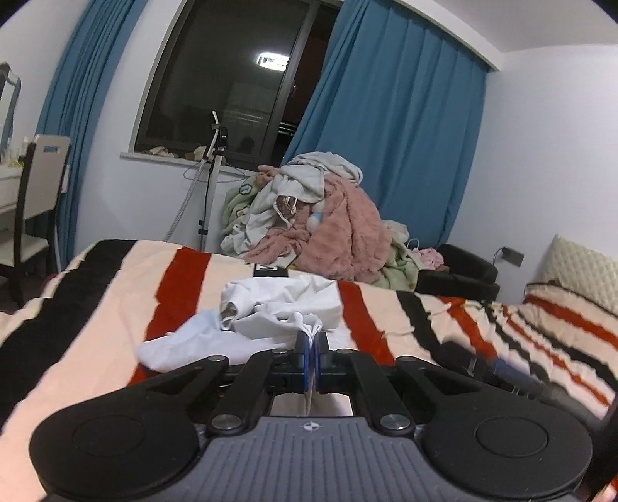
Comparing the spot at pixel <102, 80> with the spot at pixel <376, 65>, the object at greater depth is the spot at pixel <376, 65>.
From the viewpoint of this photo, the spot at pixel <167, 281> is 0.54 meters away.
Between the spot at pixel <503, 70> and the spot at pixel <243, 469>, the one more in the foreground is the spot at pixel <243, 469>.
